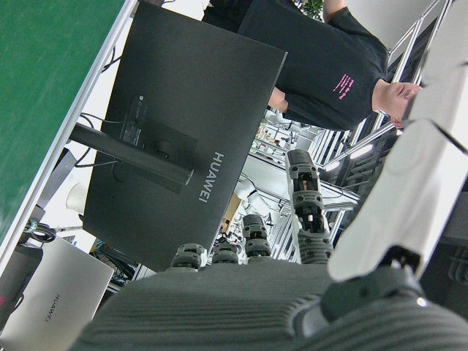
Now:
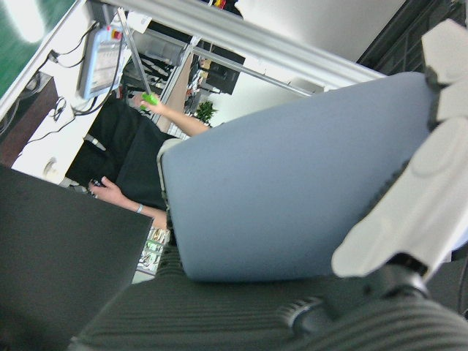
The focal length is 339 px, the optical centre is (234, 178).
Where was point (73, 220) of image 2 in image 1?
[215, 54]
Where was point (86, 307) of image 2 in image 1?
[225, 130]
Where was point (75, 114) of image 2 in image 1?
out of view
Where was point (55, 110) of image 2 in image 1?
out of view
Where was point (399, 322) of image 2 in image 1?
on the gripper
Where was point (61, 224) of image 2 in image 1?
[205, 58]
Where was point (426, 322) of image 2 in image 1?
on the gripper
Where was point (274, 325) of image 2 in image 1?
on the gripper
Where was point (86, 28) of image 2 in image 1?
out of view
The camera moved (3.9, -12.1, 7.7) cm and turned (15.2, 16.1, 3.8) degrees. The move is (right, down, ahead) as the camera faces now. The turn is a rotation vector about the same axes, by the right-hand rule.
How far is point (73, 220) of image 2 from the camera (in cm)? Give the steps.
In image 1: (215, 54)
Lens distortion: small
With the camera's turn undone = (215, 54) rotated by (-15.2, -16.1, -3.8) degrees = (114, 150)
Shift in y = 150 - 220 = -70 px
Pixels from centre = 150 - 178 = -28 px
Depth = (focal length · move down - pixels from centre · move ahead) / shift = (339 · (-12.1) - (-28) · 7.7) / (-70) = (-4101.9 - (-215.6)) / (-70) = -3886.3 / (-70) = 55.5 cm
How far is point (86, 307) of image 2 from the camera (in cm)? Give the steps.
In image 1: (225, 130)
Lens distortion: small
With the camera's turn undone = (225, 130) rotated by (-15.2, -16.1, -3.8) degrees = (126, 225)
Shift in y = 225 - 307 = -82 px
Pixels from centre = 225 - 178 = 47 px
Depth = (focal length · move down - pixels from centre · move ahead) / shift = (339 · (-12.1) - 47 · 7.7) / (-82) = (-4101.9 - 361.9) / (-82) = -4463.8 / (-82) = 54.4 cm
